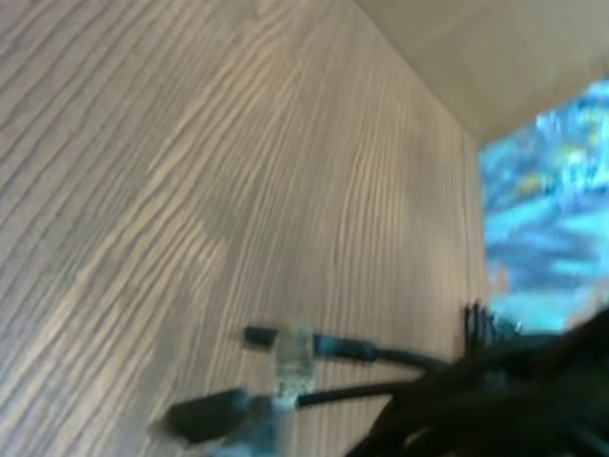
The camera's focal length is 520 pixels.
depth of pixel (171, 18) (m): 0.45
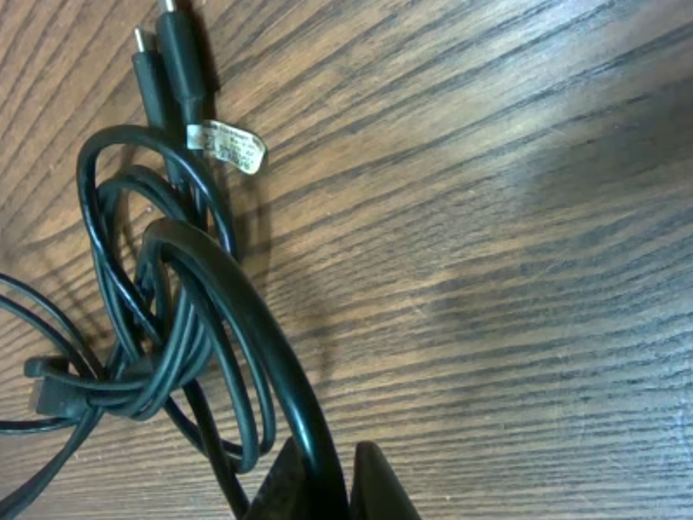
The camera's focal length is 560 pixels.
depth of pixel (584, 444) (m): 0.13
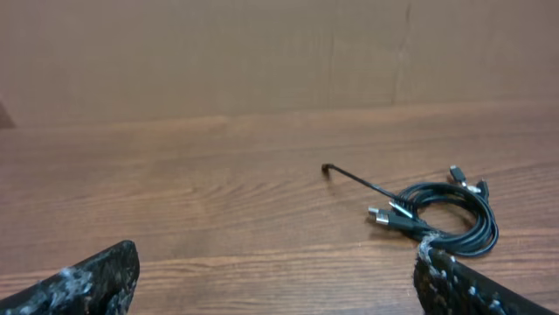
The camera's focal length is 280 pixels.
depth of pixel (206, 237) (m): 0.32
